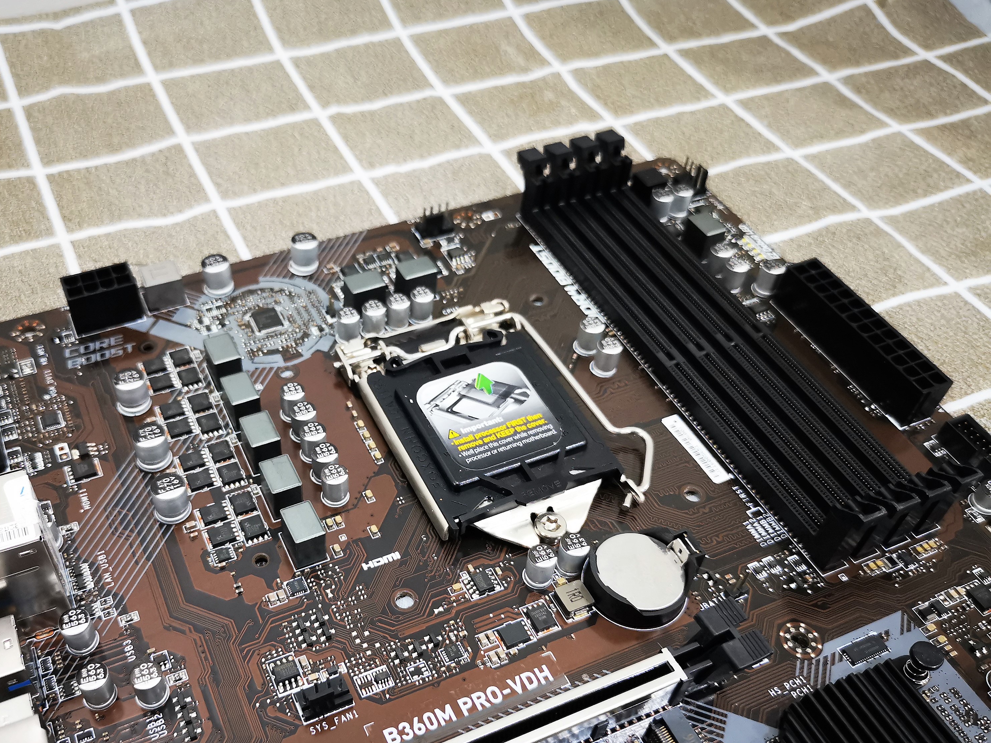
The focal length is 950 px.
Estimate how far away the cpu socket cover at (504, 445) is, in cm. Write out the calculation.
Endpoints: (468, 342), (576, 530)
Real size ≈ 5.2 cm
Apparent size = √((576 - 468)² + (530 - 342)²) = 217 px
Distance from the camera = focal length · real size / apparent size = 950 · 5.2 / 217 = 22.8 cm
